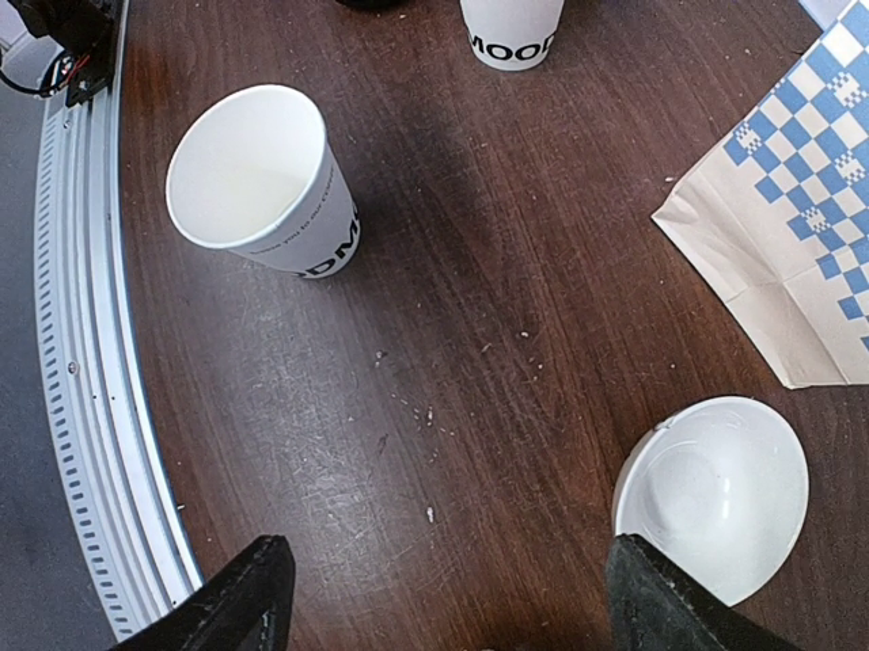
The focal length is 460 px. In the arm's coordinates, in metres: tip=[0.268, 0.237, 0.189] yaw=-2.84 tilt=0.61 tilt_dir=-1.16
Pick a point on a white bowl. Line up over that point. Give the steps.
White bowl: at (713, 495)
Where the gripper would land: (472, 470)
Gap right in the picture ~ 0.150 m
Gap up in the picture ~ -0.026 m
Picture right, in the arm's axes = (cos(yaw), sin(yaw)) = (cos(-2.84), sin(-2.84)) = (-0.955, -0.297)
Picture up, in the arm's axes = (-sin(yaw), cos(yaw)) = (0.297, -0.955)
Move = gap right * picture right + gap up * picture up = 0.150 * (-0.955, -0.297) + (-0.026) * (0.297, -0.955) = (-0.151, -0.020) m
Goal = tip + move = (0.268, 0.237) + (-0.151, -0.020) = (0.117, 0.217) m
Distance to move = sqrt((-0.151)**2 + (-0.020)**2) = 0.152 m
Lined up before the move (within 0.02 m)? 0.152 >= 0.02, so no
